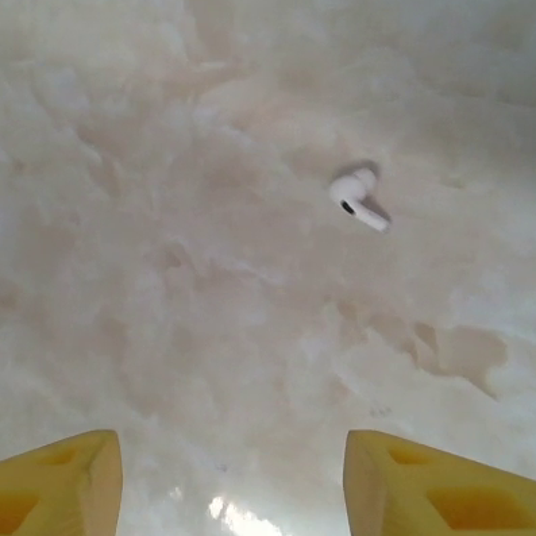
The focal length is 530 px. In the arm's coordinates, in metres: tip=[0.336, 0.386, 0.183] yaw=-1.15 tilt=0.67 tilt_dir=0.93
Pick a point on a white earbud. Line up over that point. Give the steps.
White earbud: pixel (351, 189)
Going straight down, the gripper lands at: (358, 371)
Error right in the picture ≈ 0.001 m
Error up in the picture ≈ 0.084 m
Picture right, in the arm's axes = (cos(yaw), sin(yaw)) = (cos(-1.15), sin(-1.15)) = (0.408, -0.913)
Picture up, in the arm's axes = (-sin(yaw), cos(yaw)) = (0.913, 0.408)
Move = error right × picture right + error up × picture up = 0.001 × (0.408, -0.913) + 0.084 × (0.913, 0.408) = (0.077, 0.033) m
Goal = tip + move = (0.336, 0.386) + (0.077, 0.033) = (0.413, 0.419) m
Distance to move = √(0.077² + 0.033²) = 0.084 m
Lined up to begin with (within 0.02 m)? 0.084 ≥ 0.02, so no
